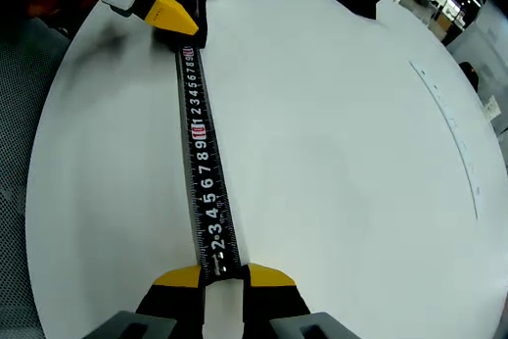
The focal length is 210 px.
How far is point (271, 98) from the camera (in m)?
0.17
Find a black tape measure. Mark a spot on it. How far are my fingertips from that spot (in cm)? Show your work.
Where the fingertips would meet: pixel (230, 256), depth ≈ 12.5 cm
Black tape measure: pixel (212, 219), depth ≈ 11.9 cm
Forward = object depth − fingertip depth = 11.9 − 12.5 = -0.6 cm
Right of the fingertips ≈ -1.1 cm
Down from the fingertips ≈ -2.7 cm
Distance = √(forward² + right² + down²) = √((-0.6)² + (-1.1)² + (-2.7)²) = 3.0 cm
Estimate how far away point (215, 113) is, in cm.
16.8
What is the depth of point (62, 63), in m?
0.22
